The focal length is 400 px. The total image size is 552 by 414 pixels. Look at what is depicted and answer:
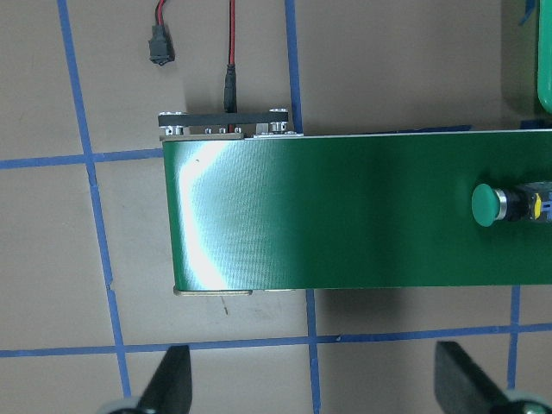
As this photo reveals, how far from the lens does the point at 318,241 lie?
1.264ft

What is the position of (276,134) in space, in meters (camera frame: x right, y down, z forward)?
(-0.002, -0.074, 0.397)

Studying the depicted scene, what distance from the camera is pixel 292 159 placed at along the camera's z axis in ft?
1.23

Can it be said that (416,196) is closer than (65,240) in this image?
Yes

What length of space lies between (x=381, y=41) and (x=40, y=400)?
60.5 cm

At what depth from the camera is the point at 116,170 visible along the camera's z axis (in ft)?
1.49

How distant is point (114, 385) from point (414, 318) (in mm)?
386

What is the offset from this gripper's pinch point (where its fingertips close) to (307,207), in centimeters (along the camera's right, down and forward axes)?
(1.5, -5.9, 22.0)

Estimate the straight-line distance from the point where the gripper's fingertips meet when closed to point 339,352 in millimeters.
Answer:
356

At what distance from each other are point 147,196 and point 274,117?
17.8cm

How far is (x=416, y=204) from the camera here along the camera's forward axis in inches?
14.79

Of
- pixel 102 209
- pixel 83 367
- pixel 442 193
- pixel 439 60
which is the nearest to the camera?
pixel 442 193

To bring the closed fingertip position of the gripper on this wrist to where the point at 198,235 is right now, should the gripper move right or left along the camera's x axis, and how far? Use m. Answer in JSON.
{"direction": "left", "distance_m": 0.090}

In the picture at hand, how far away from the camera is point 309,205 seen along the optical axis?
0.38 metres

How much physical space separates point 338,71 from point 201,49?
14.8 centimetres

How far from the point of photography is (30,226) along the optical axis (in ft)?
1.55

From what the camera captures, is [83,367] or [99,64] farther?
[83,367]

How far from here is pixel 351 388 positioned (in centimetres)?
49.9

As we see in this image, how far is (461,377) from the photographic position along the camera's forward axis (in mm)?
123

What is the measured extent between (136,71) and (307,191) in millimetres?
231

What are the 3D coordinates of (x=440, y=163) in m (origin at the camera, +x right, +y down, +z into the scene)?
(0.149, -0.042, 0.368)

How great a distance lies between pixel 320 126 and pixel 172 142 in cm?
16.1

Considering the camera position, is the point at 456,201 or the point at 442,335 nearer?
the point at 456,201

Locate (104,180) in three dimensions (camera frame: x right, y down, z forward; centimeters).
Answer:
(-19.9, -3.2, 45.8)

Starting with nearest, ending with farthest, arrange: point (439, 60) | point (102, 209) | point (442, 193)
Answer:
1. point (442, 193)
2. point (439, 60)
3. point (102, 209)

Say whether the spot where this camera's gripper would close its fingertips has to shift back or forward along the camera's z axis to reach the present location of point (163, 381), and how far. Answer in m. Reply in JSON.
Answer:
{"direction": "back", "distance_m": 0.041}

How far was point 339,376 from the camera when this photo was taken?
0.50 metres
